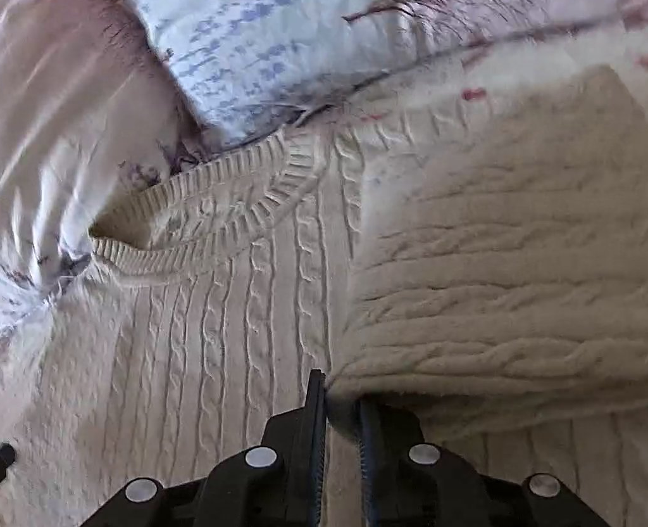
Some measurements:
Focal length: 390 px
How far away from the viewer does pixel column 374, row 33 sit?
approximately 8.6 in
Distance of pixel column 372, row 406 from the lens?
approximately 3.8 in
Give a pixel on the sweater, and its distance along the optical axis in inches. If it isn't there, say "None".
column 190, row 376, 7.4 in
